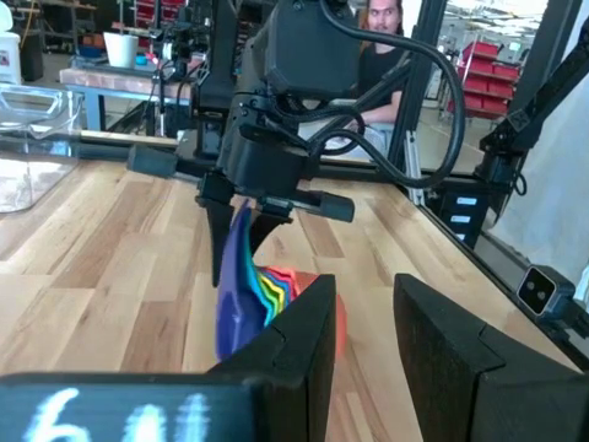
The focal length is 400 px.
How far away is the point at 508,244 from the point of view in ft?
9.47

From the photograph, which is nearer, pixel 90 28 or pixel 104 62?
pixel 104 62

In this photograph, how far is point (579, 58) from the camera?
0.67 m

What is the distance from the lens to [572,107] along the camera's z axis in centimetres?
222.8

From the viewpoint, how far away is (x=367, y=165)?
0.84 meters

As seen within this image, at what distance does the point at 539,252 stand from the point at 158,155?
2894 mm

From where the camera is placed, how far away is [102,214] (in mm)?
534

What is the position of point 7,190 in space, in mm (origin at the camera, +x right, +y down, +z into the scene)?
(-372, -39, 552)

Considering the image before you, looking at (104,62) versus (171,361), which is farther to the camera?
(104,62)

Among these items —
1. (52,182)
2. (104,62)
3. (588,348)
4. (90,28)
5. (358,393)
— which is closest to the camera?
(358,393)

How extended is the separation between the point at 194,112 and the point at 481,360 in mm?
711

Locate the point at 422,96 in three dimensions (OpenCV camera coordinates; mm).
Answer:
(246, -239, 743)

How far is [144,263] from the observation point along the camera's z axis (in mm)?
440

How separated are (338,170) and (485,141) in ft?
1.20

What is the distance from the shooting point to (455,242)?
0.59 metres

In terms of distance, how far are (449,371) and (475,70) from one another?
4.84 metres

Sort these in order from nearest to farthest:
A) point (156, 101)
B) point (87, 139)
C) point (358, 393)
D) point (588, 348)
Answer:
1. point (358, 393)
2. point (588, 348)
3. point (87, 139)
4. point (156, 101)

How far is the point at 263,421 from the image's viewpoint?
3.7 centimetres

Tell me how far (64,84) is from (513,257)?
2.82 m

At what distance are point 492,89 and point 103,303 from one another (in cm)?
484.2

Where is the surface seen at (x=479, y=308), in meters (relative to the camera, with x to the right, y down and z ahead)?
(0.209, 0.099, 0.429)

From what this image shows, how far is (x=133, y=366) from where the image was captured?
31.0 cm

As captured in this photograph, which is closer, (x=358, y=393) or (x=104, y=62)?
(x=358, y=393)
